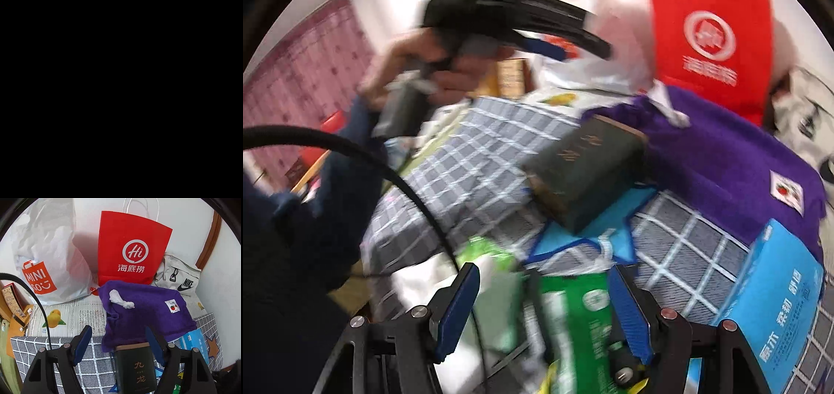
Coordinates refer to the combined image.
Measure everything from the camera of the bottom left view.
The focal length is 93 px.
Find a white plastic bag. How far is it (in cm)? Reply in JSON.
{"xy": [50, 258], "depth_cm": 13.0}
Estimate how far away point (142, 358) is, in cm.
16.1
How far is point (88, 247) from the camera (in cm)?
30.7
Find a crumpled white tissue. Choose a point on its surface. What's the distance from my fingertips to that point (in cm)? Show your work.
Where the fingertips would meet: pixel (118, 326), depth ~ 13.1 cm
Crumpled white tissue: pixel (120, 300), depth ~ 27.6 cm
Forward = object depth - fingertip depth = 27.6 - 13.1 = 14.5 cm
Right of the fingertips ~ 0.5 cm
Down from the fingertips ~ -4.1 cm
Total distance = sqrt(forward**2 + right**2 + down**2) = sqrt(14.5**2 + 0.5**2 + (-4.1)**2) = 15.1 cm
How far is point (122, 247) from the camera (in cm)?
23.4
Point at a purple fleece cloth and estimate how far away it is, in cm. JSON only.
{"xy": [150, 309], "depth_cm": 31.7}
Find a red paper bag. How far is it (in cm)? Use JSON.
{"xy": [132, 248], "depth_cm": 24.0}
